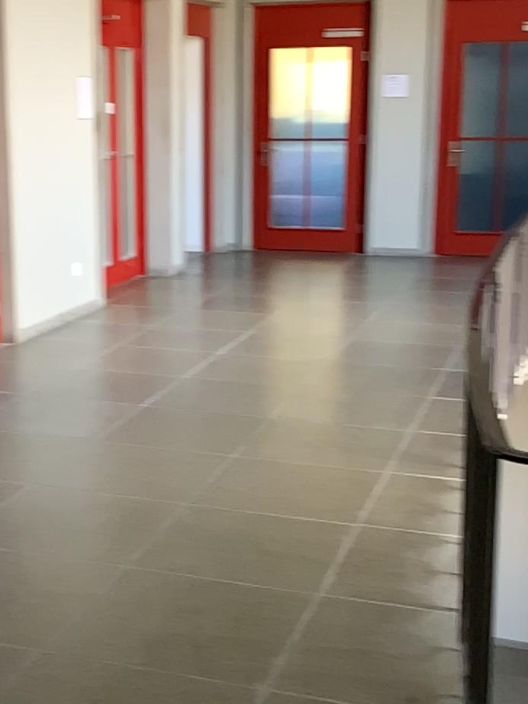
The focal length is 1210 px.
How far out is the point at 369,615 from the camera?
3849 millimetres

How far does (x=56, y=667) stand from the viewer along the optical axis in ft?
11.3

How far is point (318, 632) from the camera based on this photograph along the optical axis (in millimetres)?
3714

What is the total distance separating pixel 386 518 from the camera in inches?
184

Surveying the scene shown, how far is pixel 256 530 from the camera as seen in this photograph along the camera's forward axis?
4522mm
